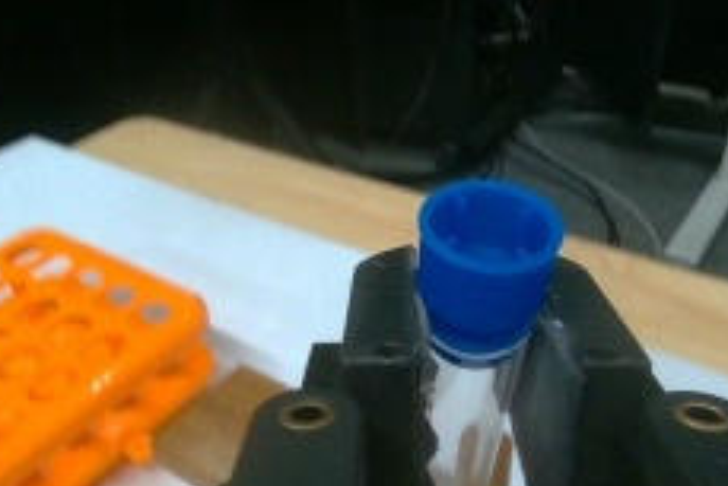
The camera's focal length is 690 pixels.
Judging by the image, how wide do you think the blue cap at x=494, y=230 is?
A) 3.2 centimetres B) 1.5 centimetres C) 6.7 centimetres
B) 1.5 centimetres

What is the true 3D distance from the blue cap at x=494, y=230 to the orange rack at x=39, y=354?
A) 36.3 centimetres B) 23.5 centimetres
B) 23.5 centimetres

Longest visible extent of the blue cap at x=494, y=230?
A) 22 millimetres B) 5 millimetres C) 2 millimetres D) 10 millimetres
A) 22 millimetres

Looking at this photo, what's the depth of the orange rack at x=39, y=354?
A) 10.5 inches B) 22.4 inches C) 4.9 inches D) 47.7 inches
A) 10.5 inches

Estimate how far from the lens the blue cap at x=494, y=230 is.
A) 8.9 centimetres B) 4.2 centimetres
A) 8.9 centimetres

